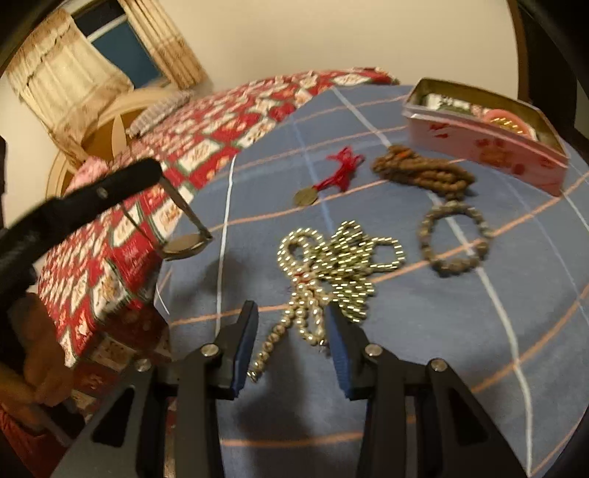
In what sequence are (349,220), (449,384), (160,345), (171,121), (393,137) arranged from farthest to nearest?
(171,121) → (160,345) → (393,137) → (349,220) → (449,384)

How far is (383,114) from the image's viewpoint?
24.6cm

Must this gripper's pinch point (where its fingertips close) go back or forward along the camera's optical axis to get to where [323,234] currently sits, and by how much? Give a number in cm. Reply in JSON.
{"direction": "forward", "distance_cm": 3.8}

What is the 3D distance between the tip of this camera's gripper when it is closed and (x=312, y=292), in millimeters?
19

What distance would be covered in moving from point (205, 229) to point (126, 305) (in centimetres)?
24.9

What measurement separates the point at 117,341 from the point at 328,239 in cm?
35.9

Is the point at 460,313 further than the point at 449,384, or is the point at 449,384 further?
the point at 460,313

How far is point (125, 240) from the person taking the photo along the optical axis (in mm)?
307

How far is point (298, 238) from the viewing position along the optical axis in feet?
0.546

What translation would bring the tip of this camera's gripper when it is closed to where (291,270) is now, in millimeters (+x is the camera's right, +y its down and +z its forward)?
(1, -23, 23)

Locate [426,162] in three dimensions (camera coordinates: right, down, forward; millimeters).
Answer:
(112, -71, 147)

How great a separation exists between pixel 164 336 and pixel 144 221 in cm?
20.2

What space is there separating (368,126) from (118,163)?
149.7 cm

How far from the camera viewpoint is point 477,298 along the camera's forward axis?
0.319ft

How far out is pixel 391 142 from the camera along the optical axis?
20.6 cm

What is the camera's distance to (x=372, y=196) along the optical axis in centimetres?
17.3

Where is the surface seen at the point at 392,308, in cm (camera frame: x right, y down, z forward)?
(6.0, 3.3, 11.7)

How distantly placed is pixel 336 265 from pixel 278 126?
9.91 inches

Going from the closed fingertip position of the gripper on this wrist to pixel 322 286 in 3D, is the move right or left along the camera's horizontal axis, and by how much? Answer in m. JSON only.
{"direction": "right", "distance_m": 0.021}

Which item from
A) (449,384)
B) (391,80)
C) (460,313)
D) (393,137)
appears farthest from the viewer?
(391,80)

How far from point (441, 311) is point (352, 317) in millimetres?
54

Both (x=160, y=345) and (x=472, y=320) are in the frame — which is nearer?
(x=472, y=320)

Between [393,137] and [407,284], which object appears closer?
[407,284]

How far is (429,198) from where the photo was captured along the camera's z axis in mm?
151

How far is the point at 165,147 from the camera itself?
587 millimetres

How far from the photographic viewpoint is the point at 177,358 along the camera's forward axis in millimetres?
136

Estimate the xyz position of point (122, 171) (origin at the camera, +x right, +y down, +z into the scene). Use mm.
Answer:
(-83, -40, 86)
